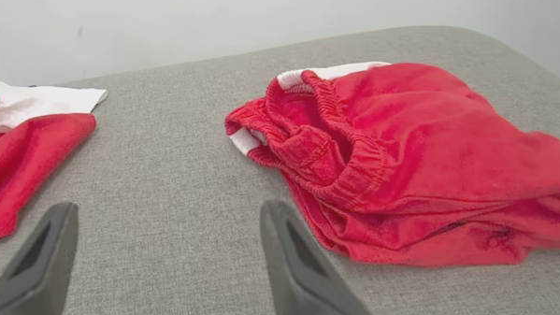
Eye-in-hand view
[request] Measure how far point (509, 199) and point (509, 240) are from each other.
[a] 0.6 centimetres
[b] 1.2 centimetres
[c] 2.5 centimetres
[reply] c
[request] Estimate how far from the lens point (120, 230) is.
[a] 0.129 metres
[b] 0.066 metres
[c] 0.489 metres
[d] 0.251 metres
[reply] d
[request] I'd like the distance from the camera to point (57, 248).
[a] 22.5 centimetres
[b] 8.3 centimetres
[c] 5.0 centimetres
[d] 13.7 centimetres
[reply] b
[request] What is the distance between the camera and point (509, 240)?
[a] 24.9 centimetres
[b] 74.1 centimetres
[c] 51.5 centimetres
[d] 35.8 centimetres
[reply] a
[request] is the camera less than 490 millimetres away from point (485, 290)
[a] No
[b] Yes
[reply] b
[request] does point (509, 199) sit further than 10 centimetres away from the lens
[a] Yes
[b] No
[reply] a
